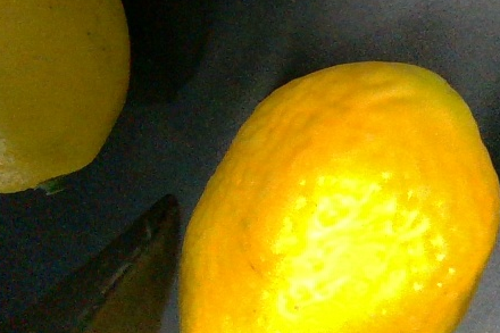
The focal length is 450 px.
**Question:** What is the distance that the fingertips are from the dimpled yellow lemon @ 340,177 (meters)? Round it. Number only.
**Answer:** 0.03

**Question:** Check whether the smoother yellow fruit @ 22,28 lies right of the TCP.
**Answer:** no

